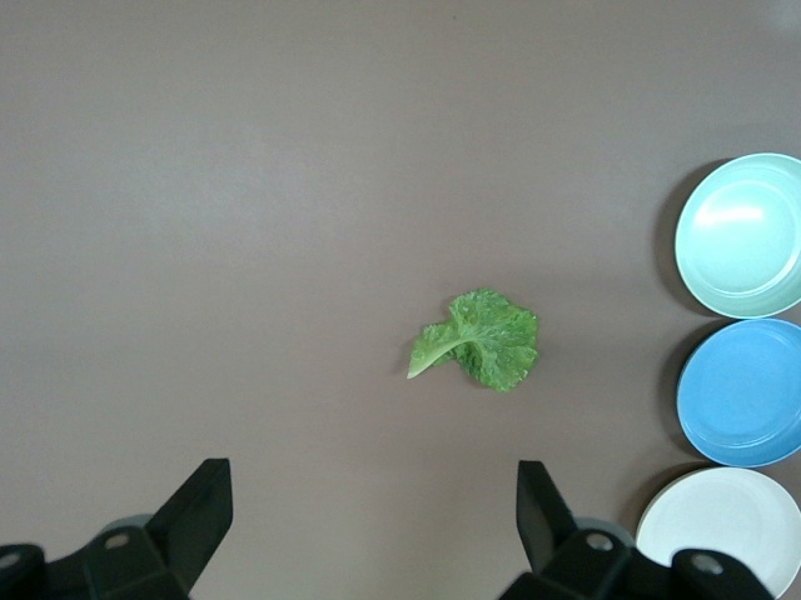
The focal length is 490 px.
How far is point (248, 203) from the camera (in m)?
0.59
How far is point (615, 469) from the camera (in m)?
0.65
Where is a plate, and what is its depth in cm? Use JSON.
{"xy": [739, 231], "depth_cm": 59.4}
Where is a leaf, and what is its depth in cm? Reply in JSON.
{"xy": [488, 334], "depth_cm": 59.6}
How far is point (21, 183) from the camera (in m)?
0.58
